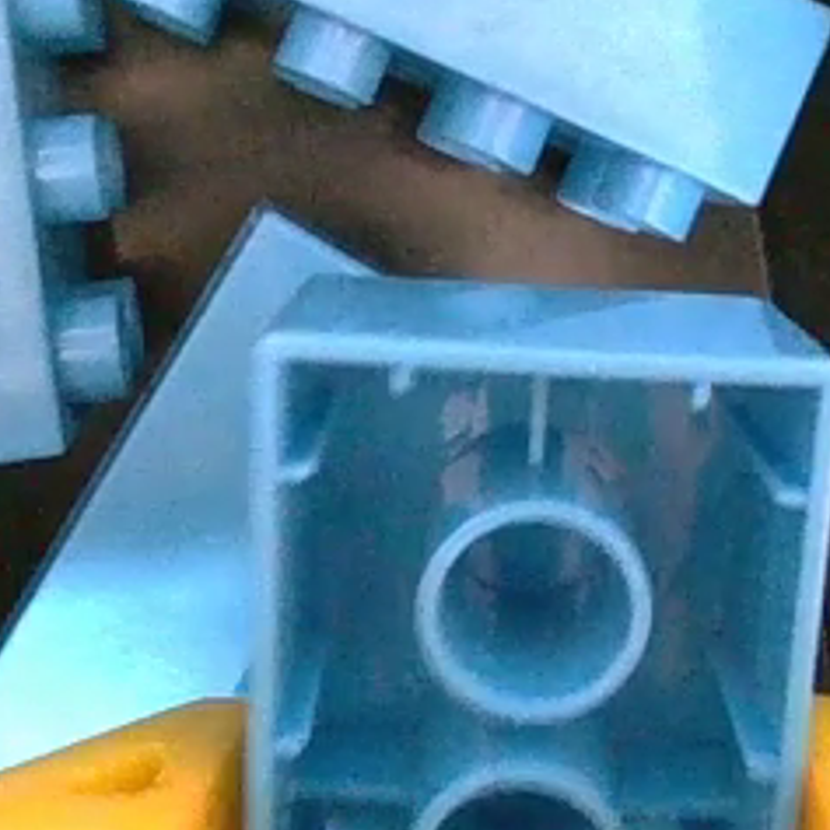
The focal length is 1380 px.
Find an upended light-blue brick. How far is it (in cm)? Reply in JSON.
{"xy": [541, 478], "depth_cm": 8.1}
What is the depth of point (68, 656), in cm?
11.4
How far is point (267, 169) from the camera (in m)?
0.146
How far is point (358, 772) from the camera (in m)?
0.084
